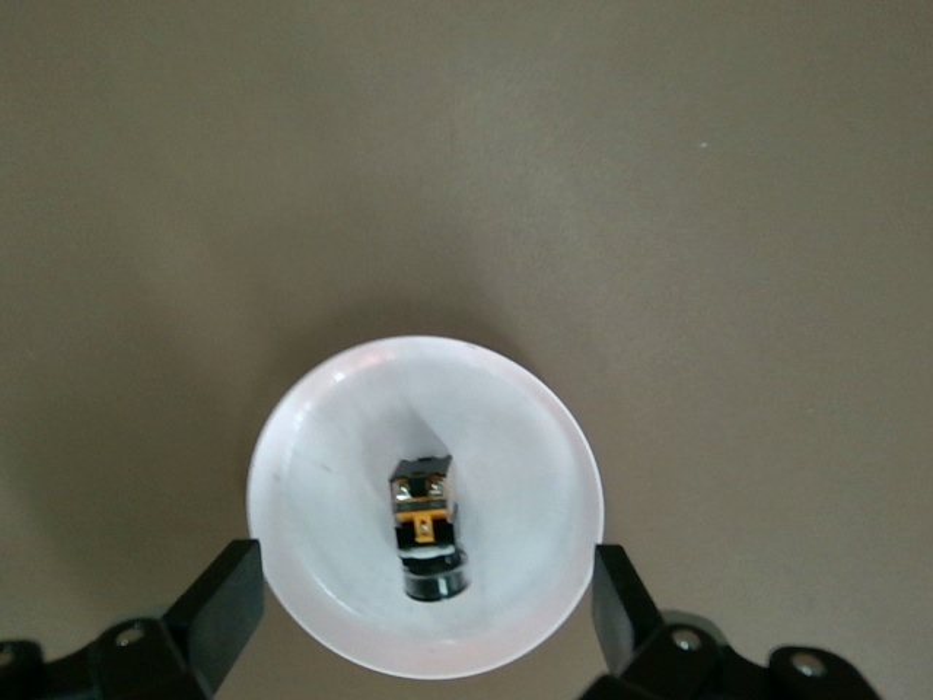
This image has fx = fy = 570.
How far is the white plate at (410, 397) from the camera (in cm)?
29.8
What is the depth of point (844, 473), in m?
0.292
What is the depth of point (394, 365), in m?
0.291
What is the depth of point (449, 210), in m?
0.289
